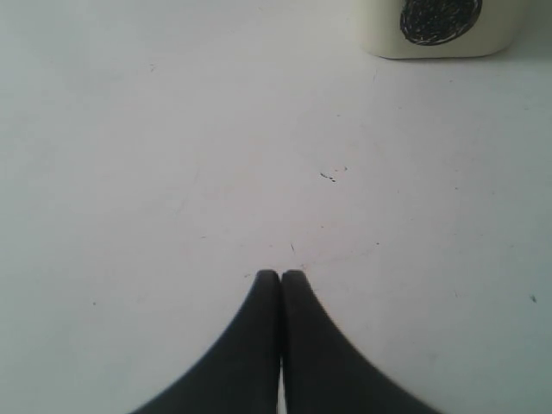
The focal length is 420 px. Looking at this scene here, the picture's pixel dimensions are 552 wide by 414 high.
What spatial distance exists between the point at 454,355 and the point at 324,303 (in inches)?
2.85

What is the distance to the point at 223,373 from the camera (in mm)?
70

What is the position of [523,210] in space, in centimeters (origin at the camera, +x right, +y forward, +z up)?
(16.6, 28.6, -1.5)

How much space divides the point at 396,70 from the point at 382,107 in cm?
6.2

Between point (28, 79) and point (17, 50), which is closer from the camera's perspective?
point (28, 79)

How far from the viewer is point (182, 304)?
0.847ft

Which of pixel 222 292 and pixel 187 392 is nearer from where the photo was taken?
pixel 187 392

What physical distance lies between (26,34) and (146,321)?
482 mm

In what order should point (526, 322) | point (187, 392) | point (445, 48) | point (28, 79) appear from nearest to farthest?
point (187, 392) < point (526, 322) < point (445, 48) < point (28, 79)

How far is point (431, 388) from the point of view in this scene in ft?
0.69

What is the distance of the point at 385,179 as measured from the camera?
1.040 ft

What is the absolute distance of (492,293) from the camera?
0.24m

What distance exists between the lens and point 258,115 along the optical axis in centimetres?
38.9

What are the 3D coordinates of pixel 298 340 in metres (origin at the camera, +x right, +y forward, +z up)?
(0.005, 0.081, -0.029)

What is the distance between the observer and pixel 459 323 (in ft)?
0.77

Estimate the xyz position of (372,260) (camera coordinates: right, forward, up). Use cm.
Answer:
(6.1, 26.7, -4.6)

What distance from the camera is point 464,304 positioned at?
9.52 inches

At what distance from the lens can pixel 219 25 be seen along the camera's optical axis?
0.53 meters

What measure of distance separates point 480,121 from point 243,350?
0.34 metres

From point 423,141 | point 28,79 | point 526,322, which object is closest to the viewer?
point 526,322

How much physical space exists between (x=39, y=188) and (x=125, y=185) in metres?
0.07

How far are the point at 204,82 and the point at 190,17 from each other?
16.4cm

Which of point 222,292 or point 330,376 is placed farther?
point 222,292
